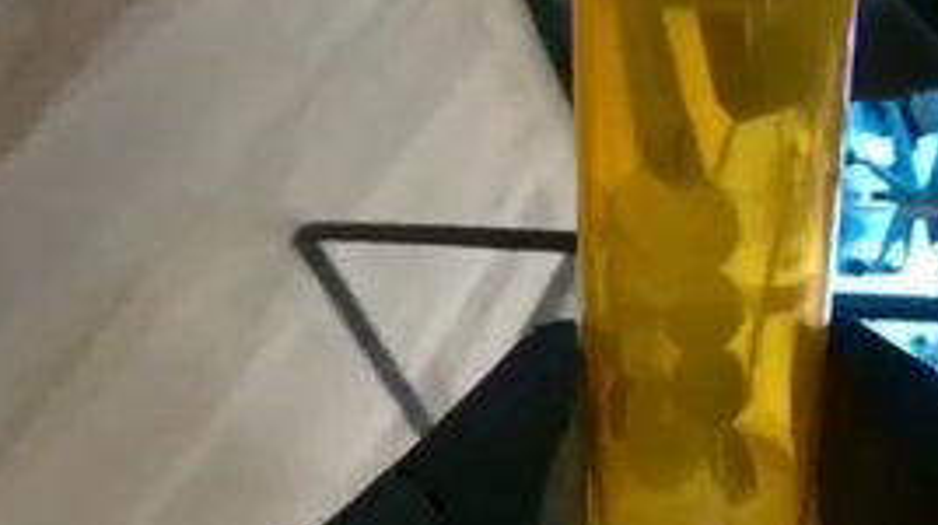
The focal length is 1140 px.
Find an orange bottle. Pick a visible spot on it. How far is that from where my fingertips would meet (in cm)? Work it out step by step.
Where the fingertips would meet: at (706, 362), depth ≈ 10.9 cm
Orange bottle: at (712, 225), depth ≈ 9.1 cm
Forward = object depth - fingertip depth = 9.1 - 10.9 = -1.8 cm
Right of the fingertips ≈ -0.1 cm
Down from the fingertips ≈ -1.4 cm
Distance = √(forward² + right² + down²) = √((-1.8)² + (-0.1)² + (-1.4)²) = 2.3 cm
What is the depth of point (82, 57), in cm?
39.7
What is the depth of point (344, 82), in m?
0.516
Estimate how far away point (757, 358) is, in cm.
9.3
